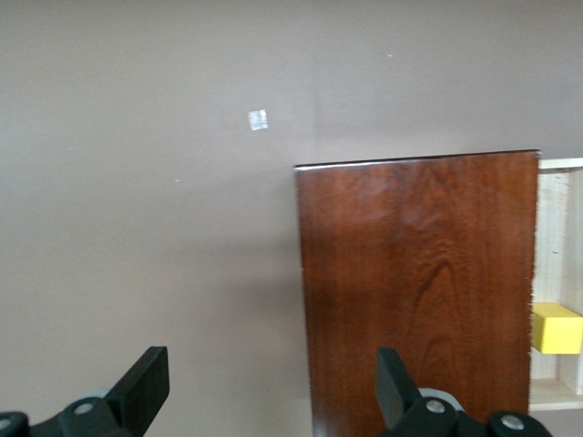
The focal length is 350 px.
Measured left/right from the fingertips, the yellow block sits 338 millimeters to the right.
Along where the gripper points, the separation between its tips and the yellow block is 265 millimeters.
